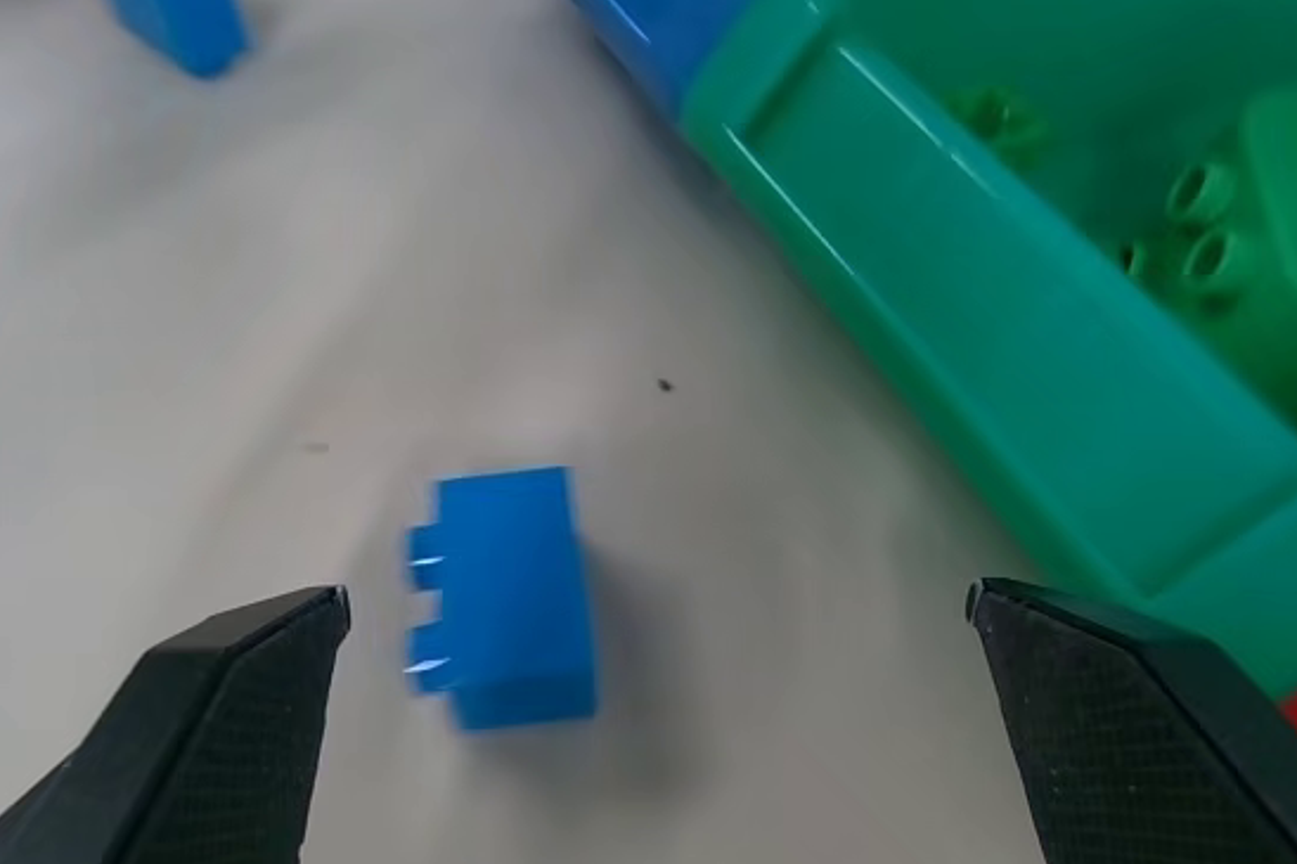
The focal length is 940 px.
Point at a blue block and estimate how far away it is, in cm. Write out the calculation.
Position in the image: (507, 645)
Opposite edges: (478, 477), (509, 724)
Size in the image = sqrt((509 - 478)**2 + (724 - 477)**2) = 249 px
Real size ~ 3.6 cm
Distance from the camera = focal length * real size / size in the image = 940 * 3.6 / 249 = 13.6 cm
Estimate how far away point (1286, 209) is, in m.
0.146
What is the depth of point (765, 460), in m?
0.163
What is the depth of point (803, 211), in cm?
13.3
